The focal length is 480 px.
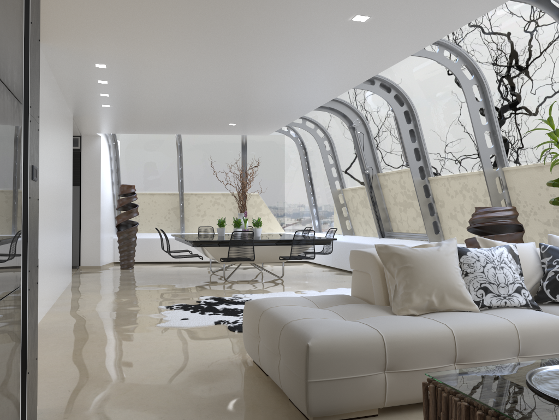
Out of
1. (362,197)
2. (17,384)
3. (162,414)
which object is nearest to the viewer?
(17,384)

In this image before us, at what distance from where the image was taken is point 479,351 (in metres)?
2.83

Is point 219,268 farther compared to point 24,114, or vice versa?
point 219,268

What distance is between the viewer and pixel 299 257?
766cm

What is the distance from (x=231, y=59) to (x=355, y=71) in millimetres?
1552

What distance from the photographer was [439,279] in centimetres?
321

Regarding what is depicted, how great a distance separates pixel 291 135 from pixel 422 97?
4.57m

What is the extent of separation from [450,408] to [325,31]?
3712 mm

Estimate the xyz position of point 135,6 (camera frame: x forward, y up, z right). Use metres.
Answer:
(4.12, 1.73, -1.23)

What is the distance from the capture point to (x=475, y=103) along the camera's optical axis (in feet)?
19.7

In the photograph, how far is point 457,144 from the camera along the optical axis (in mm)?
6813

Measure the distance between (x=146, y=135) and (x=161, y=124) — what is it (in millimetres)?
2223

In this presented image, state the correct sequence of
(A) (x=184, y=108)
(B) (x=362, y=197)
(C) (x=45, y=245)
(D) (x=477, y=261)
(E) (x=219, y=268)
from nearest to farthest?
(D) (x=477, y=261)
(C) (x=45, y=245)
(A) (x=184, y=108)
(B) (x=362, y=197)
(E) (x=219, y=268)

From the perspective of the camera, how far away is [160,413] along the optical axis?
2.74 meters

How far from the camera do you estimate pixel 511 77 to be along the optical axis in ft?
18.5

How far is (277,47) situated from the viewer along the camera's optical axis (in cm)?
512

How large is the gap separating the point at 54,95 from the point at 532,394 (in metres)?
6.18

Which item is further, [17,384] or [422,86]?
[422,86]

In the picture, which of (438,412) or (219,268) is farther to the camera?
(219,268)

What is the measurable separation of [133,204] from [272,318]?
8.22m

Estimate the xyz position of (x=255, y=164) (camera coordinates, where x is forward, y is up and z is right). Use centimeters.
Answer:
(1192, 111, -58)

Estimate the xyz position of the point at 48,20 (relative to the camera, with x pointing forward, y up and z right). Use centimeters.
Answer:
(441, 172, -210)

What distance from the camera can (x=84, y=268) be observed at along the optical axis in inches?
415
